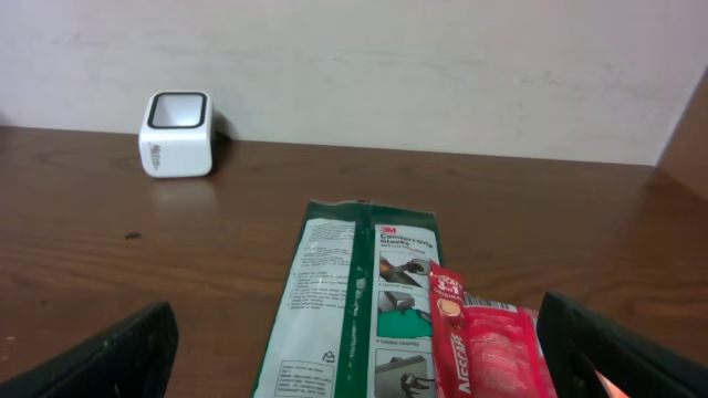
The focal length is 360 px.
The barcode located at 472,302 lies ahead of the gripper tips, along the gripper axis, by 0.151 meters.
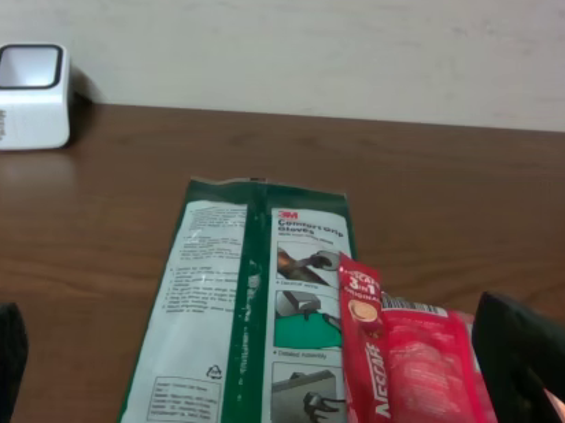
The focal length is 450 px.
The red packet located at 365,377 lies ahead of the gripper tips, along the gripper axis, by 0.095 meters.
